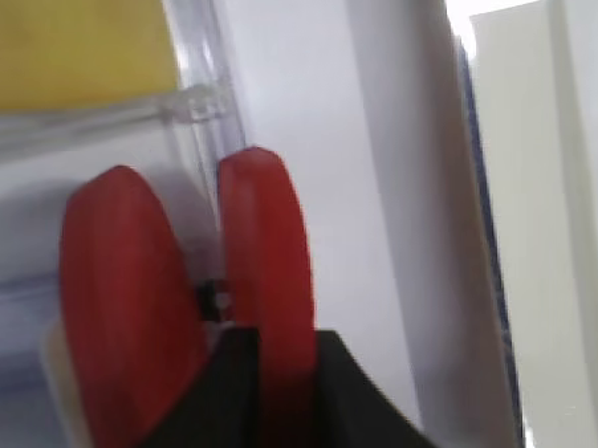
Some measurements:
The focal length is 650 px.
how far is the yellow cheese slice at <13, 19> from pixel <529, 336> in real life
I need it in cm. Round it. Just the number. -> 16
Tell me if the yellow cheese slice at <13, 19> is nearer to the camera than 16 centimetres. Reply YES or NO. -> YES
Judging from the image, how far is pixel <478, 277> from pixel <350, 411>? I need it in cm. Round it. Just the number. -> 11
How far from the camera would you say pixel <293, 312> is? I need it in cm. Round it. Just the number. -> 10
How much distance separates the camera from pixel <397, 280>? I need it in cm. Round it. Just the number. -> 19
